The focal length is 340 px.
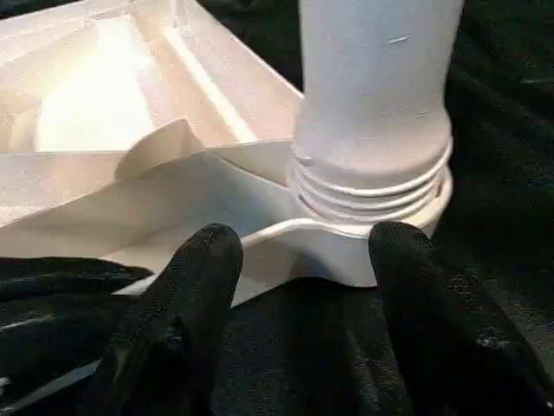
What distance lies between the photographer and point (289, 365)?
120mm

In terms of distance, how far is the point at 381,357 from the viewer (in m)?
0.119

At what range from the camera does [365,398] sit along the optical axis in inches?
4.35

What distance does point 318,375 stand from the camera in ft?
0.383

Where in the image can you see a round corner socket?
(373, 185)

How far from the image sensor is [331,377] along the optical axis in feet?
0.381

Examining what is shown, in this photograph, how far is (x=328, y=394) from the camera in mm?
113

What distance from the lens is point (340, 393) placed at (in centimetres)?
11.3

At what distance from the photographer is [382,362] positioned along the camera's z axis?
11.7 centimetres

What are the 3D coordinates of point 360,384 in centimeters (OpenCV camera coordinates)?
(2.8, 5.8, 11.3)
